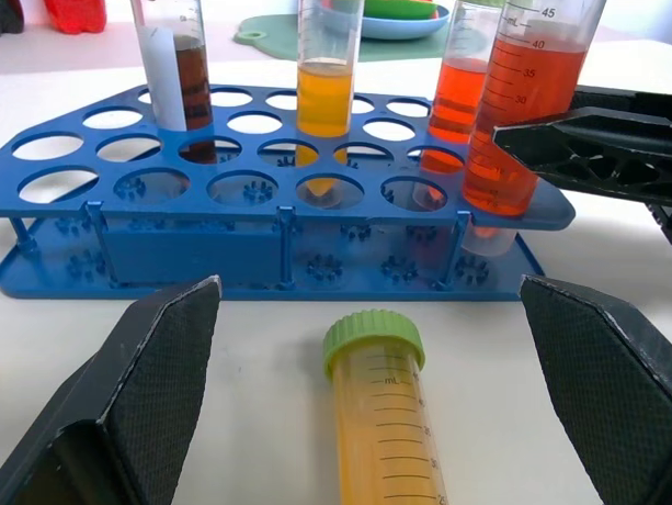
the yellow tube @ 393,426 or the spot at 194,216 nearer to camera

the yellow tube @ 393,426

